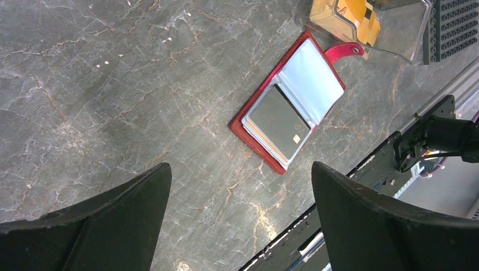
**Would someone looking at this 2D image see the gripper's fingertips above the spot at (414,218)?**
Yes.

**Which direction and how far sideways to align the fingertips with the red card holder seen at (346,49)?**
Just about 14.4 centimetres right.

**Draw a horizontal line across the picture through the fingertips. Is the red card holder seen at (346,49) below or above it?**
In the picture, the red card holder seen at (346,49) is above the fingertips.

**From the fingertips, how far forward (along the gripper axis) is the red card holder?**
22.1 centimetres more.

